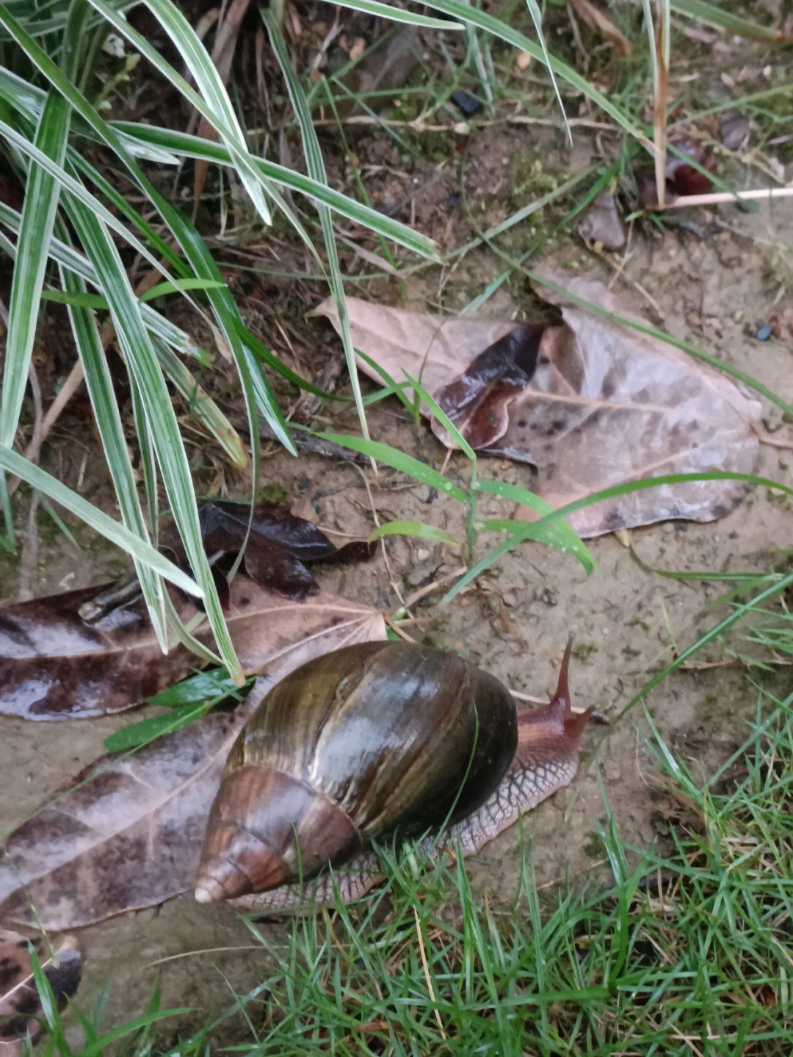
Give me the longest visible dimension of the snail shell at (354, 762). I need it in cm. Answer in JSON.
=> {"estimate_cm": 7.5}
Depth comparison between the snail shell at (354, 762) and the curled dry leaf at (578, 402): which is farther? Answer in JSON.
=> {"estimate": "curled dry leaf"}
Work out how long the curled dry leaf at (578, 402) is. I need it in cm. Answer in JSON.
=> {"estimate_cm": 11.6}
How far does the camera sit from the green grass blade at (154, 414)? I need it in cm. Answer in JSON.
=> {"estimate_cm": 19.1}
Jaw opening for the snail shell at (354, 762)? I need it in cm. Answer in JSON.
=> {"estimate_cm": 4.1}
